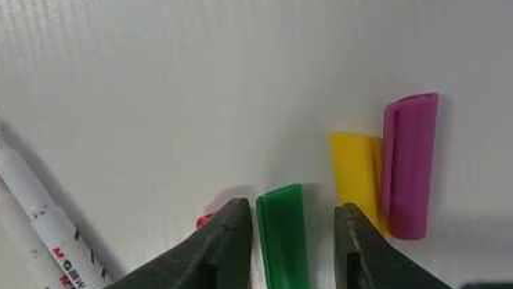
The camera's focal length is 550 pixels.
- If I nudge the green cap at pixel (x=280, y=208) away from the magenta cap at pixel (x=408, y=118), which way does it travel in the photo, left or right?
= left
- Hauling the magenta cap at pixel (x=408, y=118) over to the green cap at pixel (x=280, y=208), which side of the magenta cap at pixel (x=408, y=118) is the leading side, left or right?
= left
